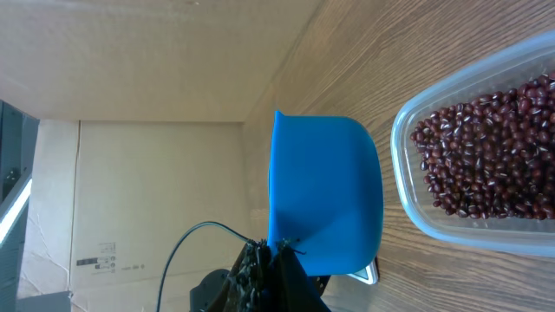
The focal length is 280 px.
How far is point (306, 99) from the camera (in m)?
0.598
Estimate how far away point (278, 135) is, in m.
0.110
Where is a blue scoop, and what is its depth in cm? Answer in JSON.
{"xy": [326, 189], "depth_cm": 10.1}
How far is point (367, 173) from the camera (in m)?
0.107
